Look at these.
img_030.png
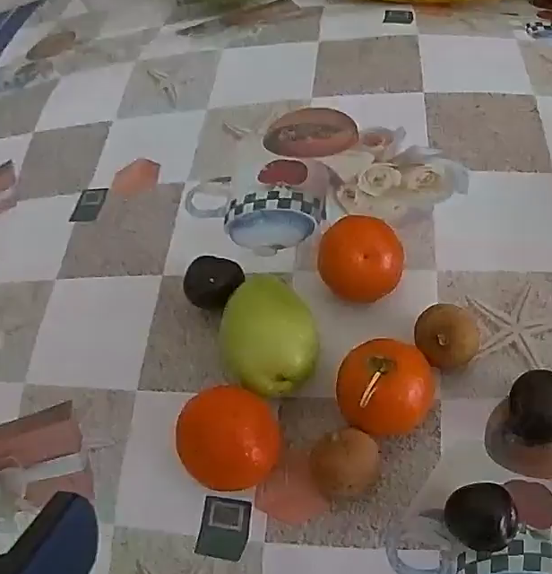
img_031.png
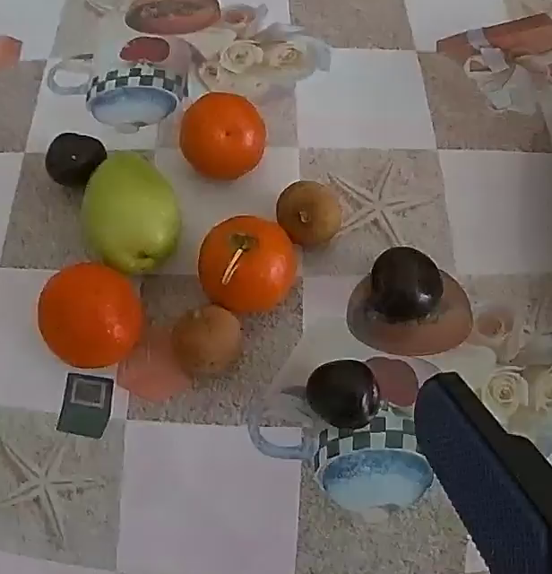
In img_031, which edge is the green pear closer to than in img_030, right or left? left
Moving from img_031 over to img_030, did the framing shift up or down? up
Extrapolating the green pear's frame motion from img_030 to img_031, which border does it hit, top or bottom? top
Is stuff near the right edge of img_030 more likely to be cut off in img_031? no
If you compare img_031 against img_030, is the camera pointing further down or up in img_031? down
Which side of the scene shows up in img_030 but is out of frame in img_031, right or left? left
